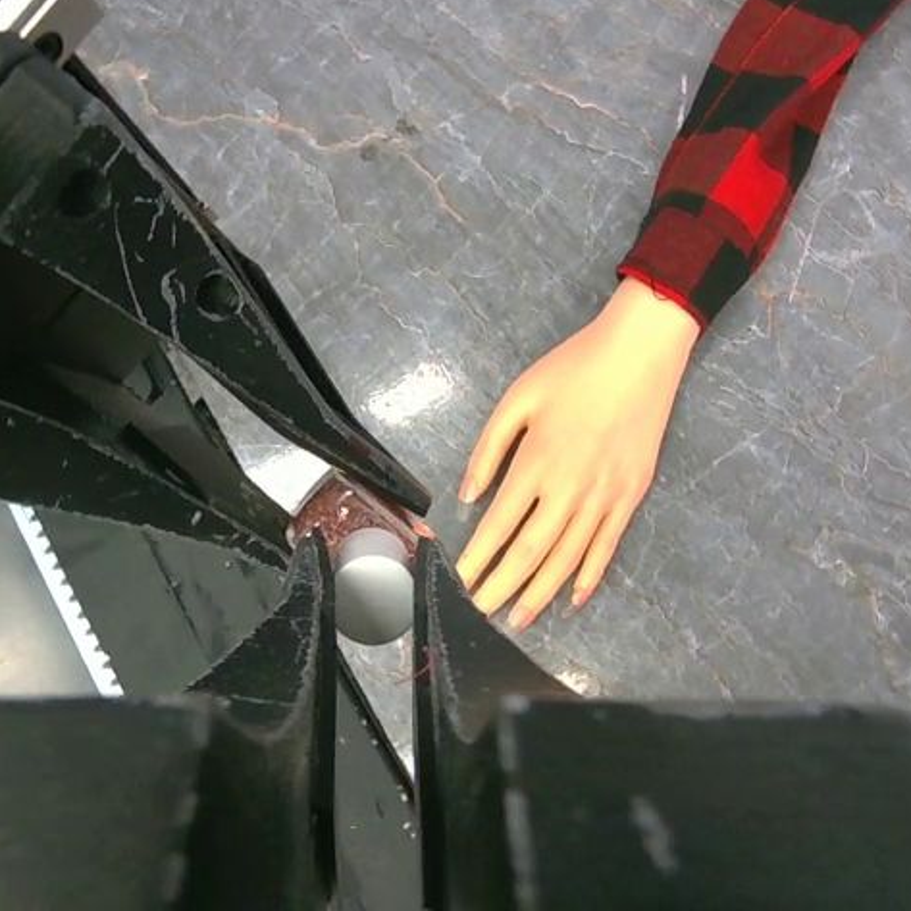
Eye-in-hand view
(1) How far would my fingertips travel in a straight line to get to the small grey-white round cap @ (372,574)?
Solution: 0.013 m.
